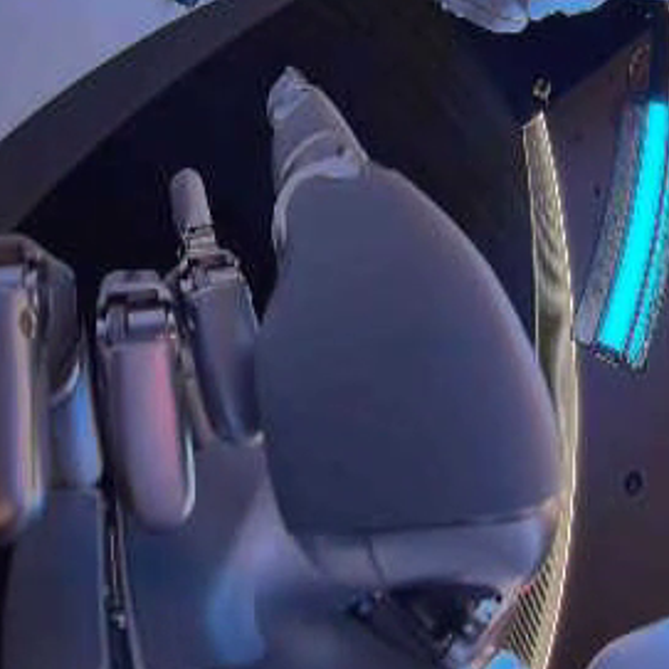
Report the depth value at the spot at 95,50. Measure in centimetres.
roughly 15.8 centimetres

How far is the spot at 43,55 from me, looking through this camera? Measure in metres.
roughly 0.116 metres

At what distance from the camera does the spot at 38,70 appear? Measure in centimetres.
roughly 12.0 centimetres

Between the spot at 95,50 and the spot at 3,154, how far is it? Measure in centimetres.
roughly 9.3 centimetres

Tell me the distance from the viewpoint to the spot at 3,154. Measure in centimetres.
roughly 14.1 centimetres

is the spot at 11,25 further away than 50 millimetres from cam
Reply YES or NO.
YES

